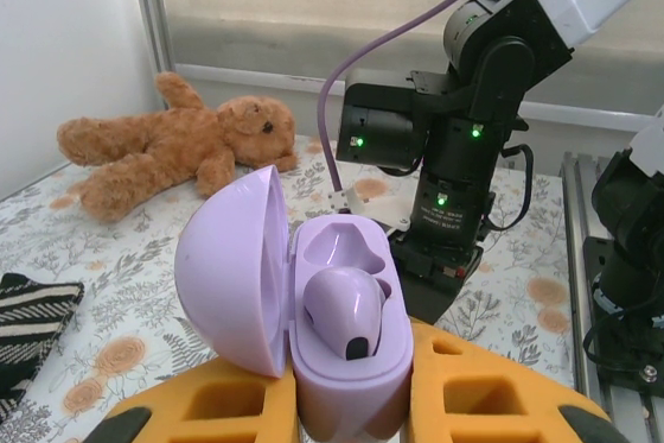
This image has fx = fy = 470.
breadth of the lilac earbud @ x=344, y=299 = 0.5 in
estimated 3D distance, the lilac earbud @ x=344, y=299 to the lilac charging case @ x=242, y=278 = 0.6 in
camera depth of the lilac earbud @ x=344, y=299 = 2.9 in
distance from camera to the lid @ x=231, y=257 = 2.8 in
